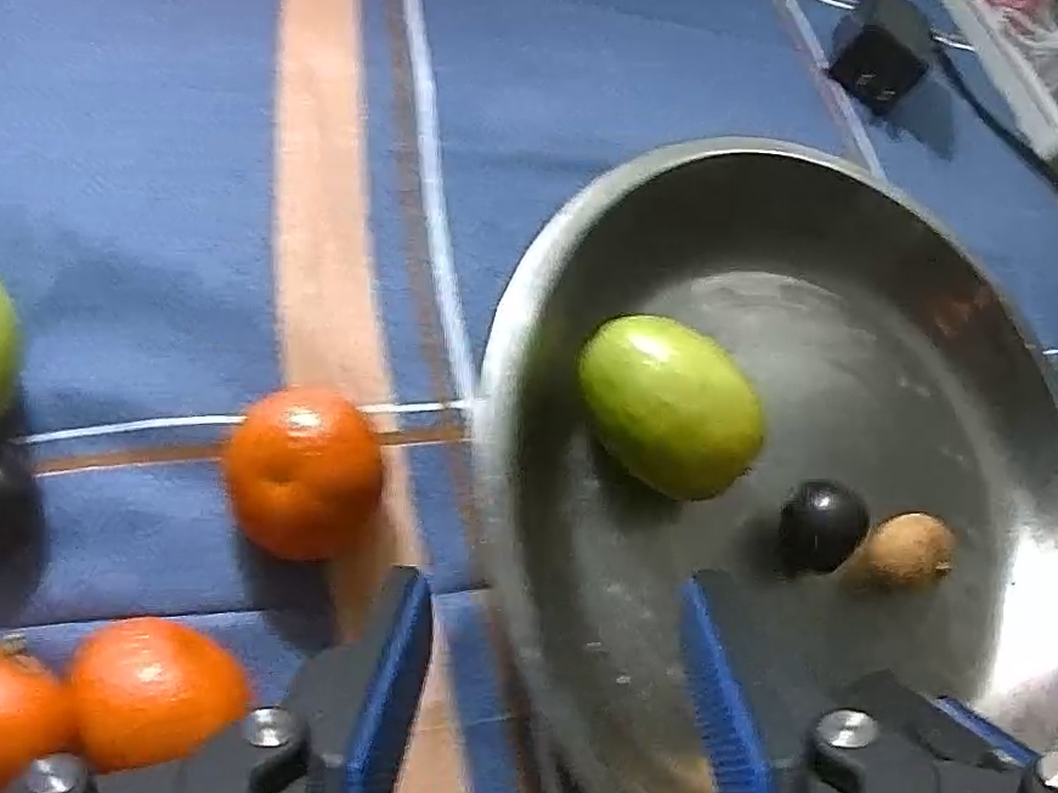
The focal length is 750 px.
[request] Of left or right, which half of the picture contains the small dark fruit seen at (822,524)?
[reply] right
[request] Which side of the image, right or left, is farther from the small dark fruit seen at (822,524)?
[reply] left
